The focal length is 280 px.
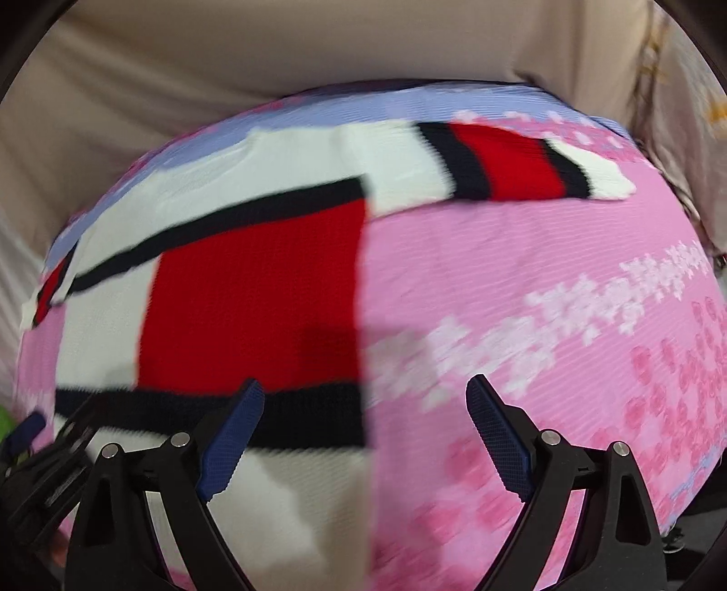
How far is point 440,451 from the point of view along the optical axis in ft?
0.526

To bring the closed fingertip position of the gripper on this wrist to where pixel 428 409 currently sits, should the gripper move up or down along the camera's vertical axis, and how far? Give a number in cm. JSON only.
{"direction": "down", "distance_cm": 3.3}

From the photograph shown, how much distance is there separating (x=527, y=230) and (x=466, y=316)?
11.5 cm

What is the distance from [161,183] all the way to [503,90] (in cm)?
60.3

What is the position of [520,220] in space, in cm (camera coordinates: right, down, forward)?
(15.0, -8.2, 23.4)

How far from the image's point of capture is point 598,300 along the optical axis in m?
0.190

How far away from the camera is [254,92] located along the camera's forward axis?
39.1 centimetres

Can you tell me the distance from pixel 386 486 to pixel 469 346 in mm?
112

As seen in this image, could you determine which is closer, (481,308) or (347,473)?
(347,473)

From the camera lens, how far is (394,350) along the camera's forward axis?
19.3cm

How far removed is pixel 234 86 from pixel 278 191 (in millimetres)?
350

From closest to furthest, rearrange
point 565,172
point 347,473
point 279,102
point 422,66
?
point 347,473 → point 565,172 → point 422,66 → point 279,102

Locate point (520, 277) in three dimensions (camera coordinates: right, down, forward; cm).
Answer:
(12.9, -2.3, 20.8)

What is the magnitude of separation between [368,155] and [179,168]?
1.019 feet

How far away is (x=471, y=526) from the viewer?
133mm

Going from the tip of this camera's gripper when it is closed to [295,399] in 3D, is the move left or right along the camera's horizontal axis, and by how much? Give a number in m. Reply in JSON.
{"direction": "left", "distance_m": 0.045}

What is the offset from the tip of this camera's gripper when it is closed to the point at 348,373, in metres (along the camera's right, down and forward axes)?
(-0.012, 0.007, 0.045)

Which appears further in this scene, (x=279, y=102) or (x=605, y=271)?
(x=279, y=102)

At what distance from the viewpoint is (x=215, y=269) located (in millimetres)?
214

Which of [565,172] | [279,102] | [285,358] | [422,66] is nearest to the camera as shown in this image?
[285,358]

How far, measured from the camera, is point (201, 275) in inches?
8.37

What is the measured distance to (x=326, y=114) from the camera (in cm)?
35.3

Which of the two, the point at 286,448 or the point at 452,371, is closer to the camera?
the point at 286,448

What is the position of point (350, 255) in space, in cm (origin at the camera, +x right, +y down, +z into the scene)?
(-1.2, -3.8, 21.4)

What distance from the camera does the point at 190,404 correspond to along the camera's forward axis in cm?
16.6

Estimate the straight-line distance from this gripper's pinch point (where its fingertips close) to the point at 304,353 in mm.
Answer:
65

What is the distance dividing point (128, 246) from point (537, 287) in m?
0.448
